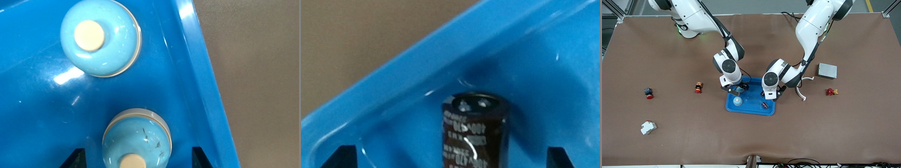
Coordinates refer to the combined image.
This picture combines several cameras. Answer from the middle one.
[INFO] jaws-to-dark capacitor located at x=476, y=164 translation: Right by 0.5 inches / up by 0.6 inches / back by 1.3 inches
